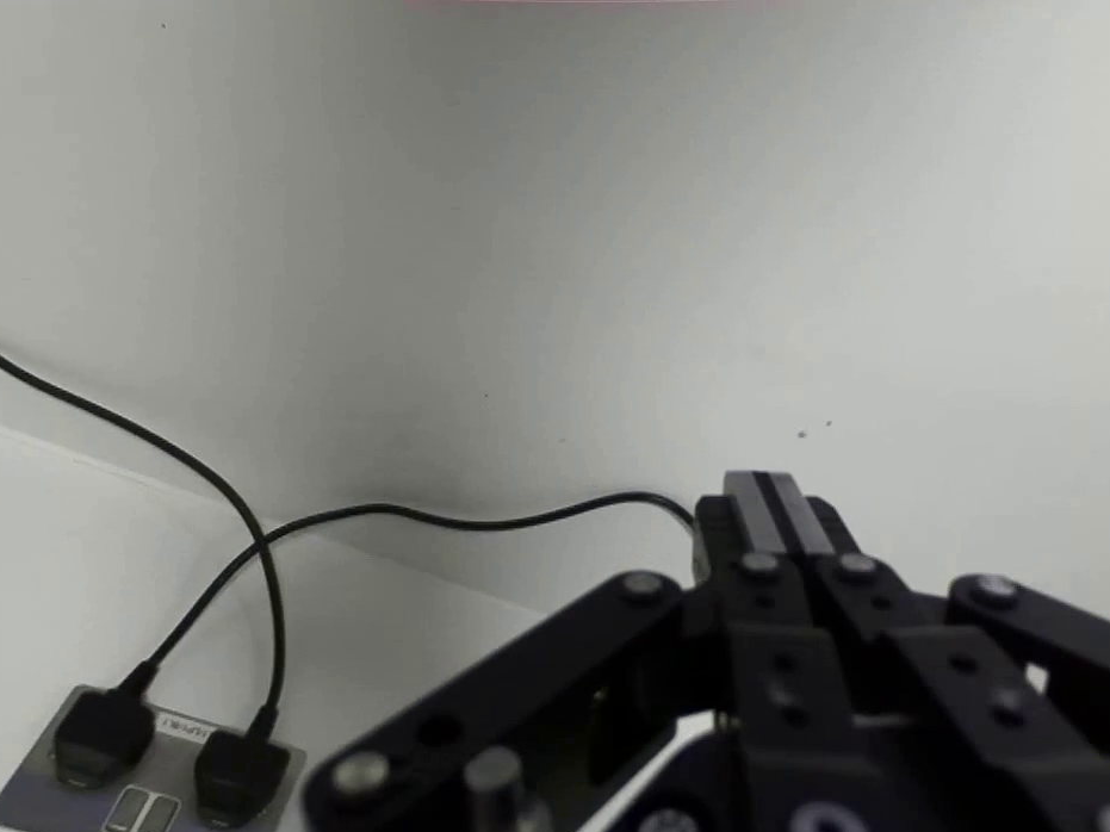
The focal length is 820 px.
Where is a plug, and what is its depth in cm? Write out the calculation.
Pixel: (239, 764)
Opposite edges: (220, 730), (260, 814)
Apparent size = sqrt((260 - 220)**2 + (814 - 730)**2) = 93 px
True size ~ 5.4 cm
Depth = focal length * true size / apparent size = 820 * 5.4 / 93 = 47.6 cm
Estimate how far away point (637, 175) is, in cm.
43.5
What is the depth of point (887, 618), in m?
0.11
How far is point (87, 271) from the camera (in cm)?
51.2
